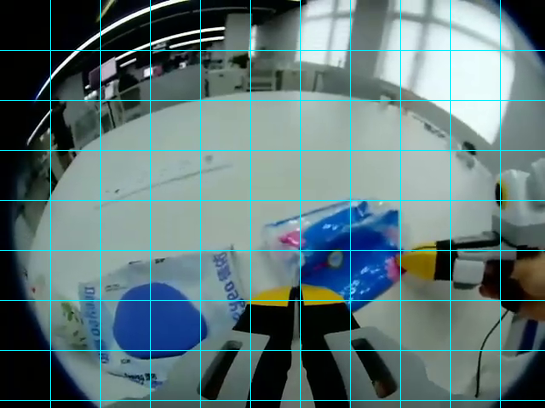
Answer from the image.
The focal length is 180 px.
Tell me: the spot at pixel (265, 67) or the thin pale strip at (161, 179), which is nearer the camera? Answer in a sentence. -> The nearer one is the thin pale strip at (161, 179).
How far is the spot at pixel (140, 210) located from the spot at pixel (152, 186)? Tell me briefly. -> Approximately 5.2 cm.
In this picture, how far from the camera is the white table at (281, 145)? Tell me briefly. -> 34.4 cm.
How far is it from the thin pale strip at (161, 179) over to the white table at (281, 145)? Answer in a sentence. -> That's roughly 23.6 cm.
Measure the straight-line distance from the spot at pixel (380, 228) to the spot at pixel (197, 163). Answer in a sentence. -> I get 29.9 cm.
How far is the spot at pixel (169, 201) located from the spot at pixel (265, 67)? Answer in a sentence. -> I'd say 296.0 cm.
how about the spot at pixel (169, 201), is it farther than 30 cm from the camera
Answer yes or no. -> no
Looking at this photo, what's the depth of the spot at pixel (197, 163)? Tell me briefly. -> Roughly 28.3 cm.
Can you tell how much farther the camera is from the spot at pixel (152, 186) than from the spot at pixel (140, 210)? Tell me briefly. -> Close to 3.4 cm.
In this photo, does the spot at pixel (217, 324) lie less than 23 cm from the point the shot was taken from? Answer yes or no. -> yes
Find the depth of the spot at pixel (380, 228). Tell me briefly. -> Roughly 17.2 cm from the viewpoint.
